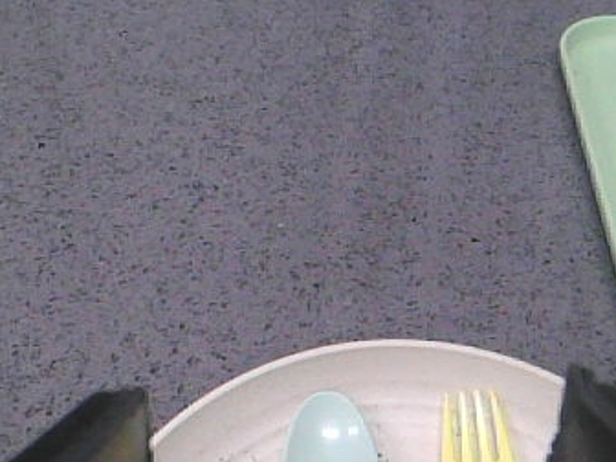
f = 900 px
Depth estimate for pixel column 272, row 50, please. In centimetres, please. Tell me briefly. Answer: Close to 48.4 centimetres.
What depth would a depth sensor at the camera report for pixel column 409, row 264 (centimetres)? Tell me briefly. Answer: Looks like 37.1 centimetres.
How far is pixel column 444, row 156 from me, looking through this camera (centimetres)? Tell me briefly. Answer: Roughly 42.1 centimetres.
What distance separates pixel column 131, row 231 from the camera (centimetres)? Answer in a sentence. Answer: It's 38.4 centimetres away.
